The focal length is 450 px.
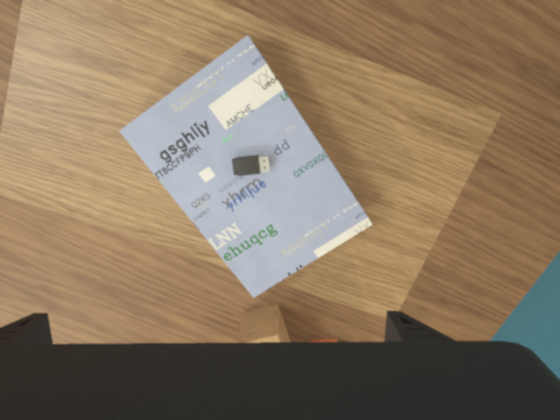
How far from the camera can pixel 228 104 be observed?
390 mm

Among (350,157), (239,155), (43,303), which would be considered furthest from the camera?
(43,303)

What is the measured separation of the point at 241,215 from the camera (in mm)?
424

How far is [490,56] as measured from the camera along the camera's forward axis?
0.415 m

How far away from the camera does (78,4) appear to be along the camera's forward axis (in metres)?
0.394

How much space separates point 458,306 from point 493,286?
43 millimetres

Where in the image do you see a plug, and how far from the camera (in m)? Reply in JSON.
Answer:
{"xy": [250, 164], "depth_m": 0.400}

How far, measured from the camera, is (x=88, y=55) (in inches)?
16.06

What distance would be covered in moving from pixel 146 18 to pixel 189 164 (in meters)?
0.135

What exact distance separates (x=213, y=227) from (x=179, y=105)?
0.117m

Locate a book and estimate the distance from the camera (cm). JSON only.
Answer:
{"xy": [255, 206], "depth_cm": 42.1}

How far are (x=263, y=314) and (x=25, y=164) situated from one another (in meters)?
0.285

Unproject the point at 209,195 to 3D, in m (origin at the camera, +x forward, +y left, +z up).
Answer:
(0.417, 0.066, 0.014)

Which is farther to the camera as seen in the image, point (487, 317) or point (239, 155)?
point (487, 317)

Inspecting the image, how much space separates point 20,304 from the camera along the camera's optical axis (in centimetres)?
49.2

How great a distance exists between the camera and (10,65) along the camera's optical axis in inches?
16.14

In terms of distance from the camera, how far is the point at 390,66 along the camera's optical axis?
41.6cm

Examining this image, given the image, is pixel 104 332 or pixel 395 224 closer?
pixel 395 224

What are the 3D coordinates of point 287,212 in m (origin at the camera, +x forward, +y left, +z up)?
(0.424, -0.007, -0.002)
